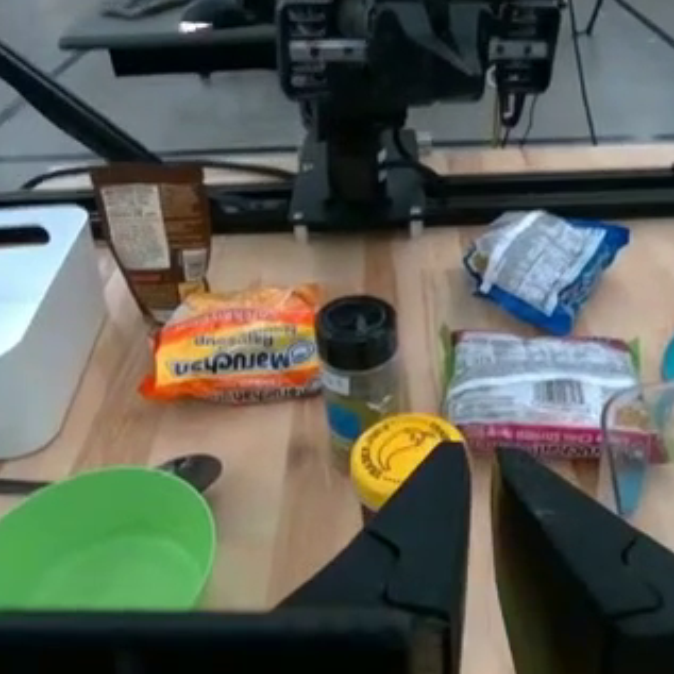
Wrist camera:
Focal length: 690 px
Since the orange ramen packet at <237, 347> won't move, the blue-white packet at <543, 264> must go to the left in the image to meet it.
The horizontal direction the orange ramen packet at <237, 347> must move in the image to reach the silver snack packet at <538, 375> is right.
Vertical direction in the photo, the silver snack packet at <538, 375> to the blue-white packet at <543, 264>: up.
